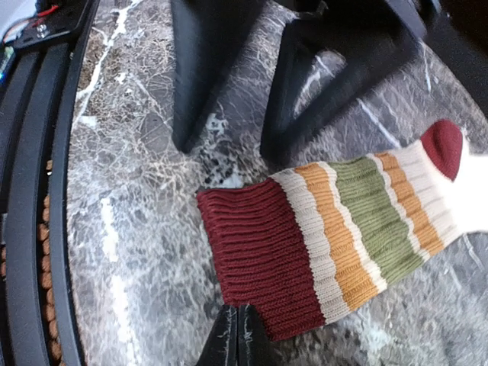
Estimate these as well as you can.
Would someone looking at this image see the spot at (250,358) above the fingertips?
No
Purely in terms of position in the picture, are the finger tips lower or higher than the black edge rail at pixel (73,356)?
Higher
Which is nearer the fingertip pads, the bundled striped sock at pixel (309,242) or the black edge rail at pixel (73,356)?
The bundled striped sock
